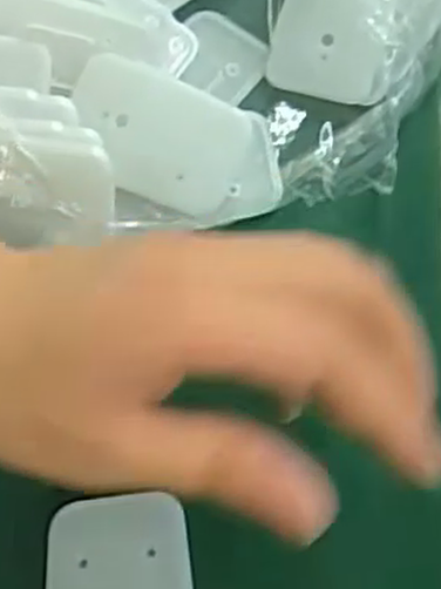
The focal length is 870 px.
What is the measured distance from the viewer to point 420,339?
0.738 feet

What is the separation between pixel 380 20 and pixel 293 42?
35mm

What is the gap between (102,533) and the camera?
28.9 centimetres

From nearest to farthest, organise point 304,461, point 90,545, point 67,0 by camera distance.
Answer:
point 304,461, point 90,545, point 67,0

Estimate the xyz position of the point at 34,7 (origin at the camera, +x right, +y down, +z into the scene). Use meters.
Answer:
(-0.069, -0.106, 0.320)

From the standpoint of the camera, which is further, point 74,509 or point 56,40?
point 56,40

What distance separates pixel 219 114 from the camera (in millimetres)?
321

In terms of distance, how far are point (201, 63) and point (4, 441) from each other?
0.594 feet

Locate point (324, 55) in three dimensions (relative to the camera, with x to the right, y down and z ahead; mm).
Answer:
(40, -92, 327)

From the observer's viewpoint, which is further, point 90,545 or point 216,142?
point 216,142

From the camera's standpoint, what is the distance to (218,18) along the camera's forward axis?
0.353 meters

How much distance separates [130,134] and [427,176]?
11.1 centimetres

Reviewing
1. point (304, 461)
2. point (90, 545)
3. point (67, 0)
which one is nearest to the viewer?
point (304, 461)

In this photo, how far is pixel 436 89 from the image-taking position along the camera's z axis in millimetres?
321

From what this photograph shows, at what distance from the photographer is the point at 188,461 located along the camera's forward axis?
0.213 metres

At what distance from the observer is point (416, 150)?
0.322 meters

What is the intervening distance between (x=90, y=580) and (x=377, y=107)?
190 millimetres

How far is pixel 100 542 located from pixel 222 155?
13.7 cm

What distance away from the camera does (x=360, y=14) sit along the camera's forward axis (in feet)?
1.038

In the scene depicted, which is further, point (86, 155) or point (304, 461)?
point (86, 155)

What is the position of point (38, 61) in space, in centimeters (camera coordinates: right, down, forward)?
(-6.8, -8.7, 32.6)

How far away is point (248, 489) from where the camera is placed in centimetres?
21.2

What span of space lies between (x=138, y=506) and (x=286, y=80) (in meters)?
0.164
